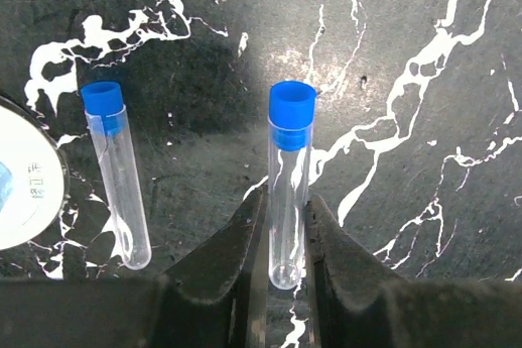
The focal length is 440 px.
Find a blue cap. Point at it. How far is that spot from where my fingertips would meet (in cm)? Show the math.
Where the fingertips would meet: pixel (286, 198), depth ≈ 14.9 cm
Blue cap: pixel (290, 94), depth ≈ 11.7 cm
Forward = object depth − fingertip depth = 11.7 − 14.9 = -3.2 cm
Right of the fingertips ≈ 0.2 cm
Down from the fingertips ≈ -3.2 cm
Distance = √(forward² + right² + down²) = √((-3.2)² + 0.2² + (-3.2)²) = 4.5 cm
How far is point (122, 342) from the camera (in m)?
0.031
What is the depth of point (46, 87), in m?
0.152
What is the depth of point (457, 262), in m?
0.245
